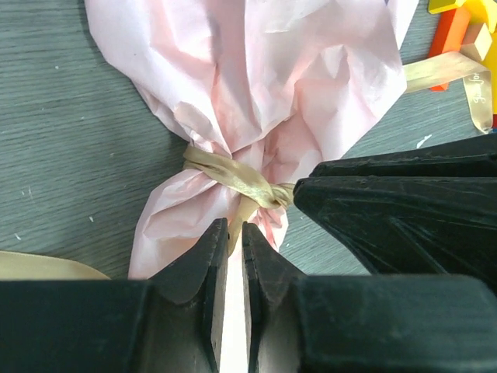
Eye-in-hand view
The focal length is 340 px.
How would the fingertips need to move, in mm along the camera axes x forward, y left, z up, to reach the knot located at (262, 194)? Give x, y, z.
15, -15, 15

